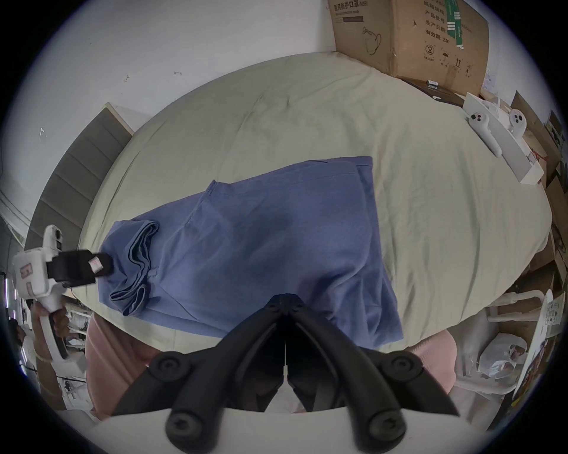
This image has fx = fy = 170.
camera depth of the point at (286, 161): 0.21 m
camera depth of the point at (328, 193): 0.15 m
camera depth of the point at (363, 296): 0.11 m
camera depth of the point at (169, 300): 0.14 m
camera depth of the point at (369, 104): 0.23 m
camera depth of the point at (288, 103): 0.28 m
